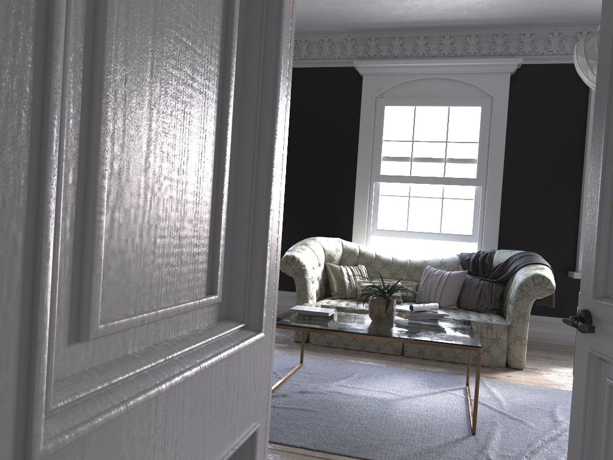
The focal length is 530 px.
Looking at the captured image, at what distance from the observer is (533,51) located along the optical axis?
21.6 feet

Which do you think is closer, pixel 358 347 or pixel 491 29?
pixel 358 347

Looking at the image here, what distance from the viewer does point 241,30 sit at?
0.85 m

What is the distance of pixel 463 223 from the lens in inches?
269

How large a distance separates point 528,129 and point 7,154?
709 centimetres

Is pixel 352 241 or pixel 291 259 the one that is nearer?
pixel 291 259

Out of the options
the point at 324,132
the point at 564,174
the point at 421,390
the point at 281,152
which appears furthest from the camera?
the point at 324,132

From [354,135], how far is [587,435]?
588 centimetres

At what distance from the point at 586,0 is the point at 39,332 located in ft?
22.5

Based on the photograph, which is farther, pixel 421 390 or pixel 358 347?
pixel 358 347

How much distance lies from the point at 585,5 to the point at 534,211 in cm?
238

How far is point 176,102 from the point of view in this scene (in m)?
0.67

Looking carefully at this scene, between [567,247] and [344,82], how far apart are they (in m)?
3.58

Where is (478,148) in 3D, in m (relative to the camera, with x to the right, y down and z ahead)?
(2.17, -1.16, 6.72)

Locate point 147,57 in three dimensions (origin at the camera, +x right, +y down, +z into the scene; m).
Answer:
(-0.18, -0.21, 0.60)

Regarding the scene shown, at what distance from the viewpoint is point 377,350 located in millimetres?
5466

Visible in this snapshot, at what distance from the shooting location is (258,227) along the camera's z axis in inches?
35.6

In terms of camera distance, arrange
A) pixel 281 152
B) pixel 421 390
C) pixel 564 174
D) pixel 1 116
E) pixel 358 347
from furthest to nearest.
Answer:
1. pixel 564 174
2. pixel 358 347
3. pixel 421 390
4. pixel 281 152
5. pixel 1 116

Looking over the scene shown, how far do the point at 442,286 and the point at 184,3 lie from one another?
5522 mm

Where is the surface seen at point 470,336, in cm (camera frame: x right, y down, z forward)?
(112, 66, 363)

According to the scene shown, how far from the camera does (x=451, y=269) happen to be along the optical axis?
6.23m

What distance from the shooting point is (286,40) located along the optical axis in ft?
3.10

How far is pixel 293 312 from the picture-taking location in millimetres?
4159
